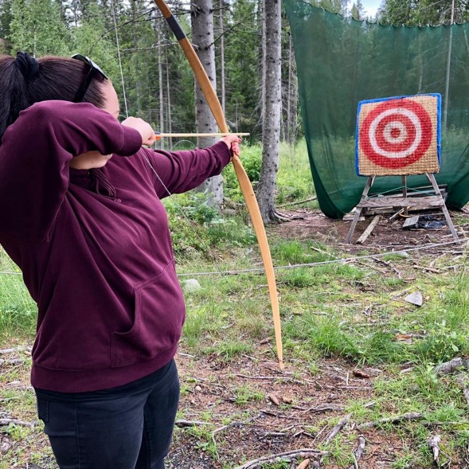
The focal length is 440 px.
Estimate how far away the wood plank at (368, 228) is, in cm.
403.9
